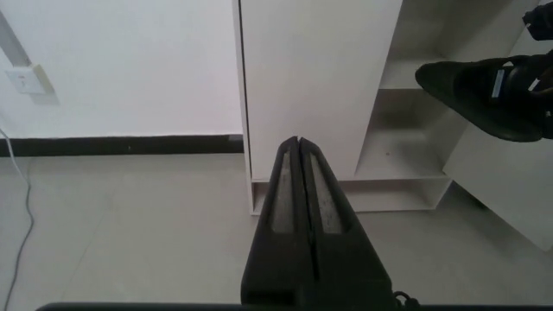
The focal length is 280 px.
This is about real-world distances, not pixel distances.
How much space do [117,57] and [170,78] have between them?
0.15 metres

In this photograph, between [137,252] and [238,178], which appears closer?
[137,252]

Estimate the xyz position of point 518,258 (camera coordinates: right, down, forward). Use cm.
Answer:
(69.0, 27.7, 77.4)

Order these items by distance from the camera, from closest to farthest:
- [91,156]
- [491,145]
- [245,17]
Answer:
[245,17], [491,145], [91,156]

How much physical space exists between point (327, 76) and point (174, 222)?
1.907 ft

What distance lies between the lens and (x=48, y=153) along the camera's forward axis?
0.95 metres

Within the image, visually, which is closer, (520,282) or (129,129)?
(520,282)

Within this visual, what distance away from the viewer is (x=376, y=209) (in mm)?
857

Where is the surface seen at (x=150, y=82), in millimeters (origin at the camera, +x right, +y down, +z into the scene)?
(-366, -231, 832)

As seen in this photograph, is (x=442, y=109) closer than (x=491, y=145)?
No

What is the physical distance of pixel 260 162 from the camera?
68.1 centimetres

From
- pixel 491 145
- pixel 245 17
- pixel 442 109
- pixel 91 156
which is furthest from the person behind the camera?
pixel 91 156

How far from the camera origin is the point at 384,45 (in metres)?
0.51

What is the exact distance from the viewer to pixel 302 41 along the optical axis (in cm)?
49.9

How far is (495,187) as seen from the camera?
2.106 feet

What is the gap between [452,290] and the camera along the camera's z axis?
2.331 ft

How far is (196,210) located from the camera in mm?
836

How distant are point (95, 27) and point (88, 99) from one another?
227 millimetres

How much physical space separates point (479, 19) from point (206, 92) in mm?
723

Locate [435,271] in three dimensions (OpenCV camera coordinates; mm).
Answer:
(436, 300, 744)

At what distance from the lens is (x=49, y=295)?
0.66 metres

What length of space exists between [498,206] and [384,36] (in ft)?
1.59

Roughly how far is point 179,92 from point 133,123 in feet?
0.66
